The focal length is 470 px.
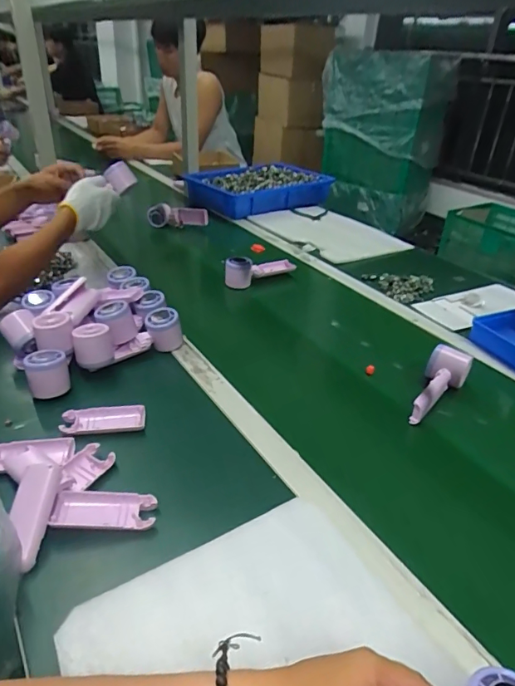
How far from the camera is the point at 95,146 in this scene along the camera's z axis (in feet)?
7.247

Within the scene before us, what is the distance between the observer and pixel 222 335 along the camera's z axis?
120.1 centimetres

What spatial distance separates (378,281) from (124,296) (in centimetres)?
56.2

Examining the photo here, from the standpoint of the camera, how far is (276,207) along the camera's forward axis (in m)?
1.461

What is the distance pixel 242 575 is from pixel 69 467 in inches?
9.67

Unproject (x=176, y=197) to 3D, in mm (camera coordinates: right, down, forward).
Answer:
(-284, -510, 1658)

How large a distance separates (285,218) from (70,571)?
1.181 metres

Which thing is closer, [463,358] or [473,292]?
[463,358]

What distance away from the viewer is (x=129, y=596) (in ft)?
1.425

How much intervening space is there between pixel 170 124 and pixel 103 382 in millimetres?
2271

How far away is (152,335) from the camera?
789 mm

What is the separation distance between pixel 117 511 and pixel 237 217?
3.518 feet

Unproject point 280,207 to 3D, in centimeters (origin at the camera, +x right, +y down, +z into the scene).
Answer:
(7.1, -42.1, 146.9)

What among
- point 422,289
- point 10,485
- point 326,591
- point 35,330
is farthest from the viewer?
point 422,289

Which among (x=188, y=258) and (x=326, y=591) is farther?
(x=188, y=258)

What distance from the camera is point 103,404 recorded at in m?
0.675

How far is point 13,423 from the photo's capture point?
642mm

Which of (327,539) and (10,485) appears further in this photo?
(10,485)

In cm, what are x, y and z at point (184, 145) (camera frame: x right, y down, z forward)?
(-25.8, -69.9, 167.8)

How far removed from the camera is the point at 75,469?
0.562 m

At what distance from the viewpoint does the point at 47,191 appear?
1.117 m

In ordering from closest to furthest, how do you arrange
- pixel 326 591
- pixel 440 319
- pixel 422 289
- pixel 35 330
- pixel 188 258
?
pixel 326 591, pixel 35 330, pixel 440 319, pixel 422 289, pixel 188 258

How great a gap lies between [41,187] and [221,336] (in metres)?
0.549
